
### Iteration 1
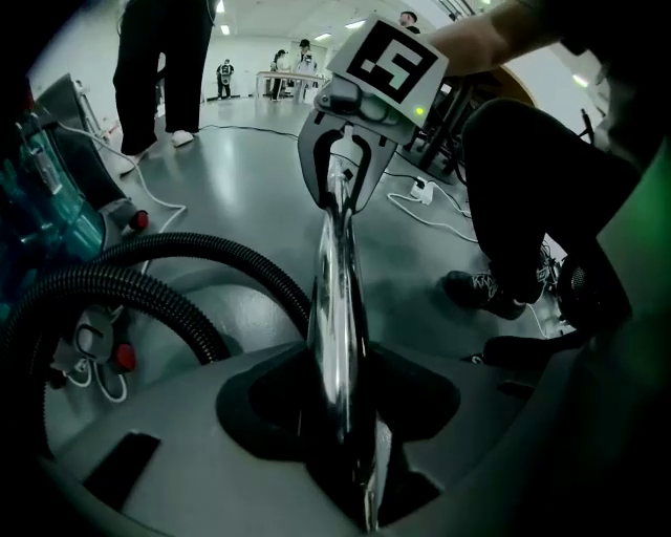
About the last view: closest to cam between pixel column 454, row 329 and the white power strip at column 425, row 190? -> Pixel column 454, row 329 sits closer.

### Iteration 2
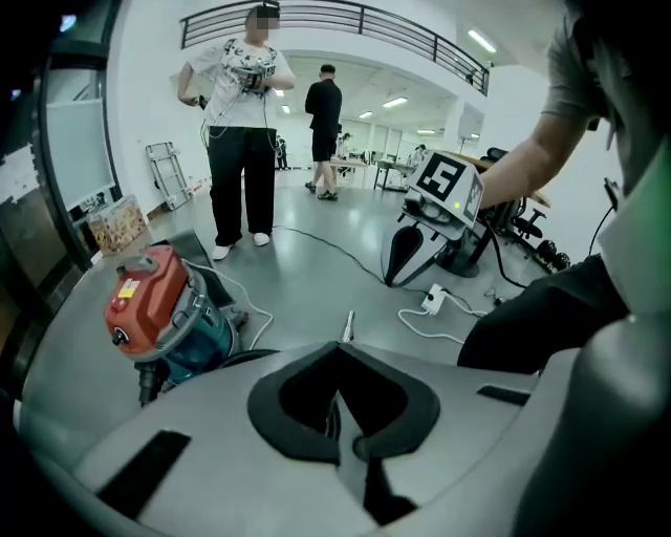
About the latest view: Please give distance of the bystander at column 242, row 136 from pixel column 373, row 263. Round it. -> Looks like 112 cm.
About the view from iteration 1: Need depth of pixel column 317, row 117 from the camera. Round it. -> 13 cm, roughly.
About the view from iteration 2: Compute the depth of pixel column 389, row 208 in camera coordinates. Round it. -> It's roughly 212 cm from the lens.
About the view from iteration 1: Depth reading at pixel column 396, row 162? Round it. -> Close to 83 cm.
